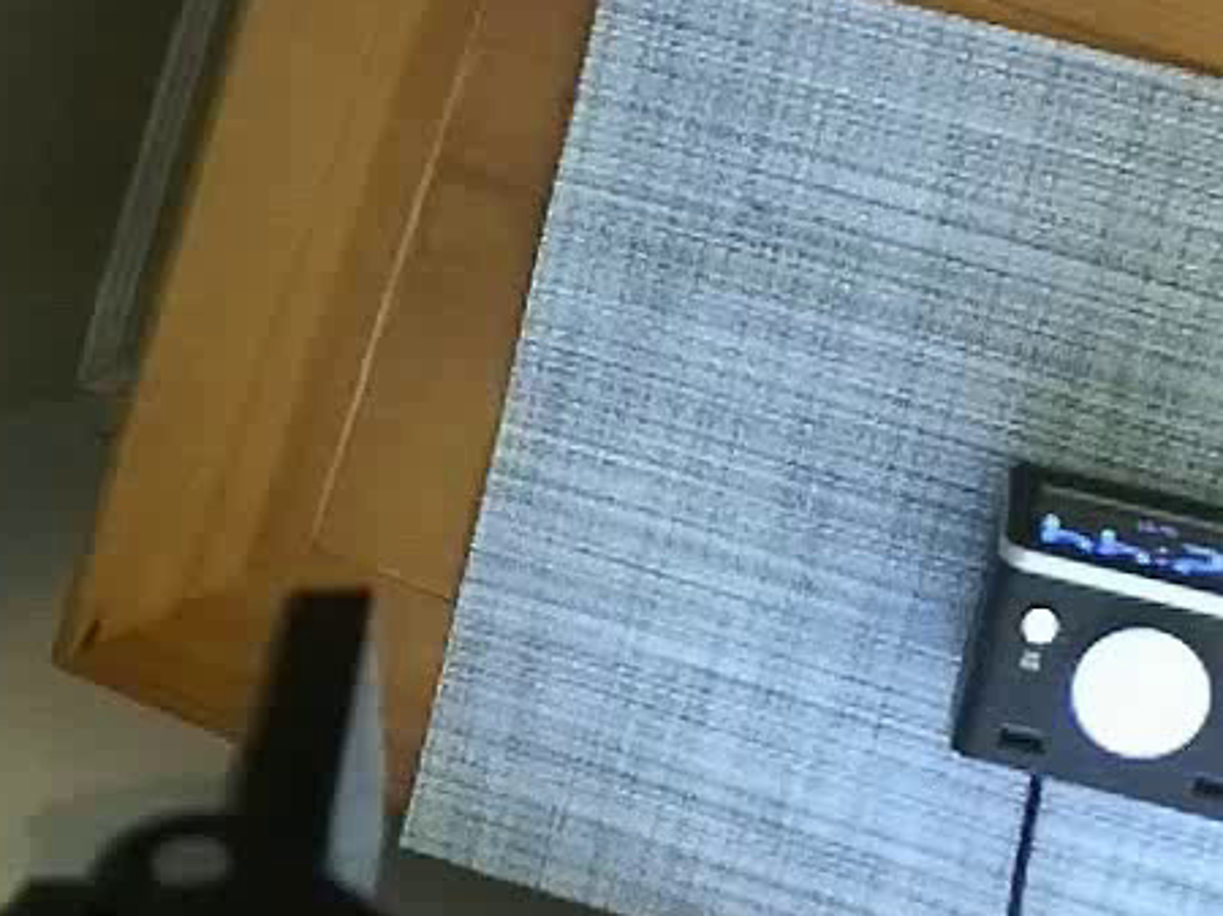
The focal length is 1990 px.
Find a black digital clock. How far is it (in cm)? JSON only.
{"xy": [1150, 645], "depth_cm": 58.3}
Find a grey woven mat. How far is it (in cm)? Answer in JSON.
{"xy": [803, 322], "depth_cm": 65.9}
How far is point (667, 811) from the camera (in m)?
0.701
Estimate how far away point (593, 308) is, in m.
0.676
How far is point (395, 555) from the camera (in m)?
0.714
